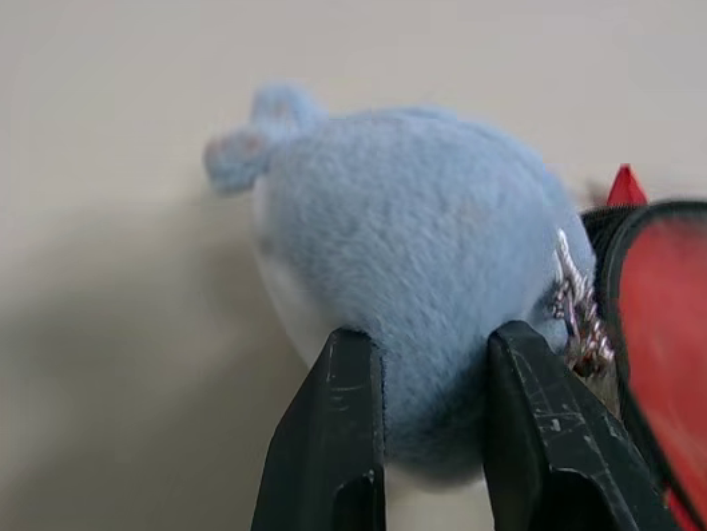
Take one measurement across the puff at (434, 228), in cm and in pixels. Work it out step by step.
True size ≈ 5.8 cm
Endpoints: (295, 344), (531, 149)
Size in the image = √((531 - 295)² + (344 - 149)²) = 306 px
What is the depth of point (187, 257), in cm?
14.3
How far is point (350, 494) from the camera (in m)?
0.061
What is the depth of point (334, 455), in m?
0.063
